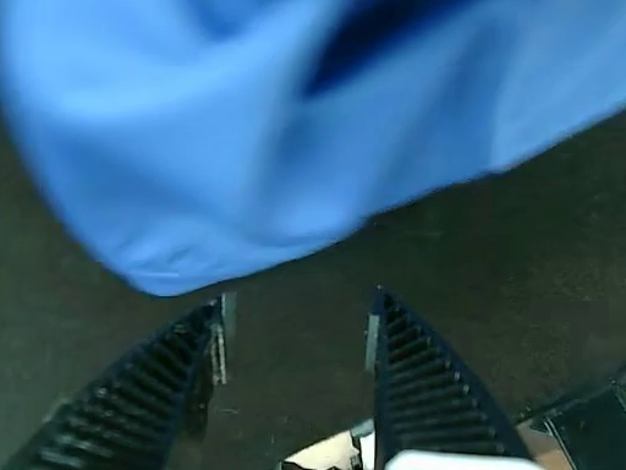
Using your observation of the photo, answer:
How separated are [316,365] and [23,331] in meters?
0.13

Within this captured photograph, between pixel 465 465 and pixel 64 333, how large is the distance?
0.20m

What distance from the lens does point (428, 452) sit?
85mm

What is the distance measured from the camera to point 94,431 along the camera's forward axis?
87 millimetres

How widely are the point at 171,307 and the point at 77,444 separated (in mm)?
156

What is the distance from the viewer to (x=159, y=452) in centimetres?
8.6

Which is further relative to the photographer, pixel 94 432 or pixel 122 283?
pixel 122 283

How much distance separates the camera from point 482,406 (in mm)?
97

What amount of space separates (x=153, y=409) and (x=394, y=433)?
0.04m

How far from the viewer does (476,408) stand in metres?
0.10

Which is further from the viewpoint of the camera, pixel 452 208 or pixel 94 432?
pixel 452 208

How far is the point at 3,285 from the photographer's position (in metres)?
0.22

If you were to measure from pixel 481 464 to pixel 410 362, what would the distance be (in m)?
0.03

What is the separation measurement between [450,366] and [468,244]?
147 millimetres

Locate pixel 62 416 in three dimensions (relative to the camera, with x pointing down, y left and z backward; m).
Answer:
(0.030, 0.041, -0.089)

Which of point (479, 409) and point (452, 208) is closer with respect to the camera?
point (479, 409)

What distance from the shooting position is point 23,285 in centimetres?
21.9

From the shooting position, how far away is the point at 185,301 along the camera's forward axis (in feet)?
0.78

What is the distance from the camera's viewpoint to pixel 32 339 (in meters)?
0.23

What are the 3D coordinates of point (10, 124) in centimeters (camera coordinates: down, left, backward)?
(-3.8, 10.3, -18.6)

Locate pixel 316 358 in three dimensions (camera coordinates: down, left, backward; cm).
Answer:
(5.9, -0.1, -26.9)
